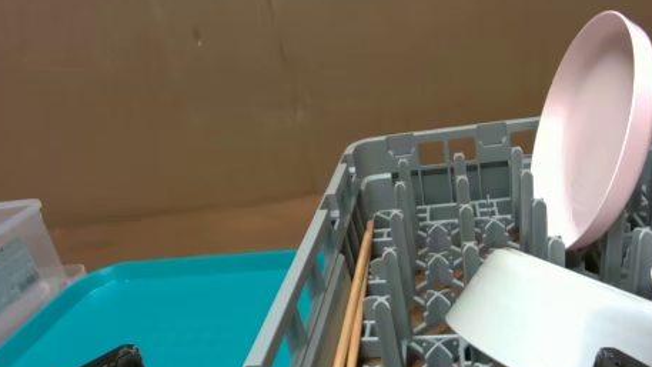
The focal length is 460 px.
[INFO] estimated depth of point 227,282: 48 cm
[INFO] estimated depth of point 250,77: 60 cm
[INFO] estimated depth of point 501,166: 47 cm
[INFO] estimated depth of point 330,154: 62 cm
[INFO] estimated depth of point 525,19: 52 cm
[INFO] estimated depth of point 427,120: 58 cm
